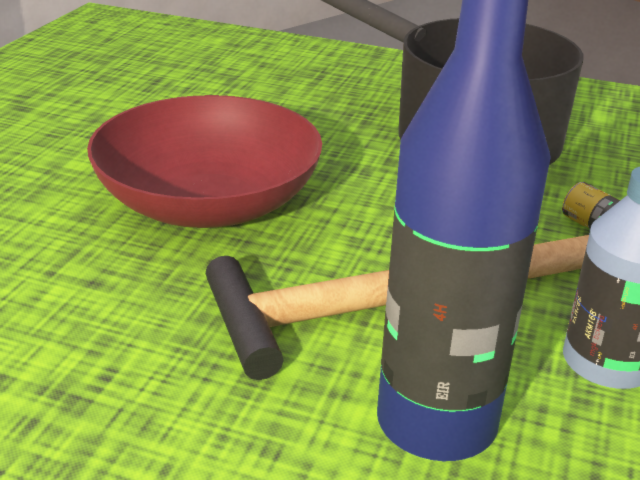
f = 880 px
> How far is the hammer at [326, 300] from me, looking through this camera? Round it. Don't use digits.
Twenty-four inches
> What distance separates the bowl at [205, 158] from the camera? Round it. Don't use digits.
Thirty-two inches
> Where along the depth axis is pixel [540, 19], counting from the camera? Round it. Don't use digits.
One hundred fifty-five inches
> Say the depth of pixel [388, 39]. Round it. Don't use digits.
One hundred forty-four inches
